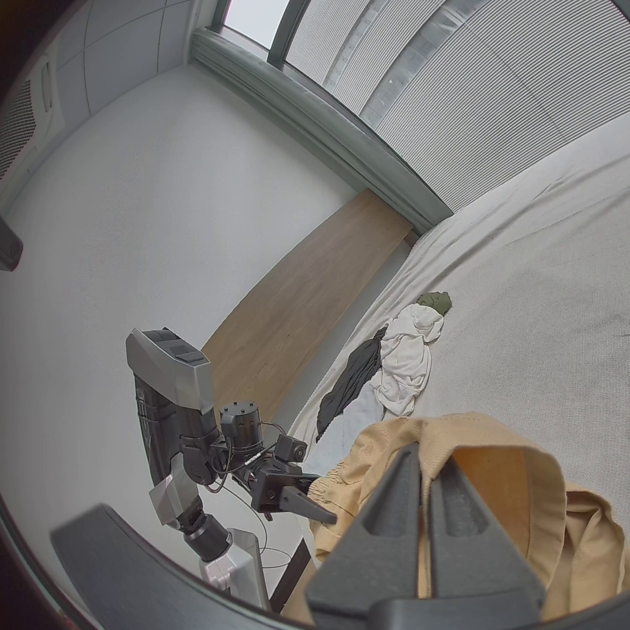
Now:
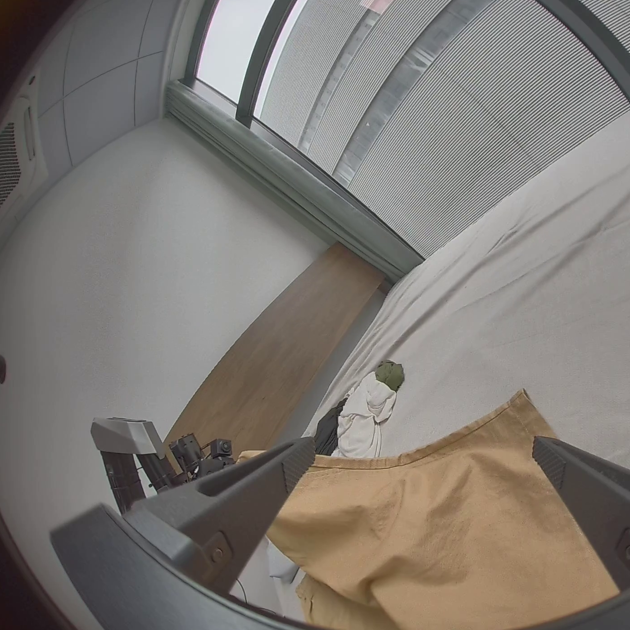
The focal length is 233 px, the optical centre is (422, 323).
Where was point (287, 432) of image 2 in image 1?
[310, 369]
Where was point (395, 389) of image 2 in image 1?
[443, 313]
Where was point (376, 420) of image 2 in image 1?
[425, 340]
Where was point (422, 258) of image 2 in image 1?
[452, 211]
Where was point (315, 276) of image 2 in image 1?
[345, 220]
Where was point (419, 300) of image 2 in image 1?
[457, 243]
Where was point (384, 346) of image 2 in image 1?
[420, 283]
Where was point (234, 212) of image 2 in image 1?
[263, 154]
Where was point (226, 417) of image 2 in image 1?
[249, 352]
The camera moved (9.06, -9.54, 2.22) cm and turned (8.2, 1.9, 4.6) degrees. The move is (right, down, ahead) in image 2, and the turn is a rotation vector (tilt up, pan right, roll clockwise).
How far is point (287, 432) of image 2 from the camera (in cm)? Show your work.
Match in image 1: (310, 369)
Lens distortion: too large to triangulate
Depth by eye ~ 87.1 cm
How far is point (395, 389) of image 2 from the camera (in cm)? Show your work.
Match in image 1: (443, 313)
Lens distortion: small
Without the rotation = (443, 313) rotated by (-8.2, -1.9, -4.6) degrees = (436, 345)
Disparity in y = 345 - 389 = -44 px
Pixels from centre = 345 - 323 = 22 px
Depth = (focal length * move down - pixels from centre * move ahead) / disparity = (233 * (-9.54) - 22 * 2.22) / (-44) = (-2222.82 - 48.84) / (-44) = -2271.66 / (-44) = 51.6 cm
